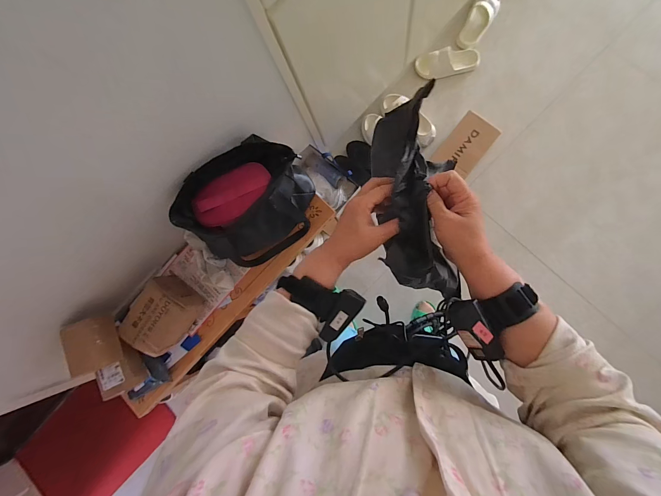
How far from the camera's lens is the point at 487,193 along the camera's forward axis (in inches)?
48.64

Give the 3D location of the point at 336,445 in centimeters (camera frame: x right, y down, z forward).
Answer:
(0.5, 16.5, 25.8)

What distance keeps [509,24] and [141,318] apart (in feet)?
5.65

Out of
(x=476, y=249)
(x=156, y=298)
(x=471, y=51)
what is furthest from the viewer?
(x=471, y=51)

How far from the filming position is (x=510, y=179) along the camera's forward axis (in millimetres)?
1246

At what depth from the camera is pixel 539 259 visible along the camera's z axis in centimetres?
117.8

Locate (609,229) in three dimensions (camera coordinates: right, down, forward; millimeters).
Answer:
(1072, -72, 1185)

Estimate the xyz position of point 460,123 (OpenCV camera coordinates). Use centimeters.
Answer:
(49.3, -47.0, 117.0)

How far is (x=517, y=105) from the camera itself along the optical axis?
4.091 ft

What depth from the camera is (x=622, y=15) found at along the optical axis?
4.075ft

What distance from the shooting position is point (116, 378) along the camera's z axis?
0.86m

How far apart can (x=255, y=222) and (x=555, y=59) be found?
1419mm

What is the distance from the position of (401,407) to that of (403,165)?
27.5cm

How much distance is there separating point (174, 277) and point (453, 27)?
142.6 centimetres

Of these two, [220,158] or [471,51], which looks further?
[471,51]

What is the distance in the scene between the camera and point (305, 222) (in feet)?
2.87

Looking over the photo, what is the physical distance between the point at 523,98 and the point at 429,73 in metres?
0.39

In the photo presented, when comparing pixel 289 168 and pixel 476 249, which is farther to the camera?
pixel 289 168

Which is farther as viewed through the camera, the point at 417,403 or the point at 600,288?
the point at 600,288

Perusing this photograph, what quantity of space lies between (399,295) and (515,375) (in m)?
0.99

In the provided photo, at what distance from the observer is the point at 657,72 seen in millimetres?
1203

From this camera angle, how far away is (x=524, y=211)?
1.24 m

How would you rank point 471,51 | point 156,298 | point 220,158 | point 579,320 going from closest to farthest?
point 220,158 → point 156,298 → point 579,320 → point 471,51
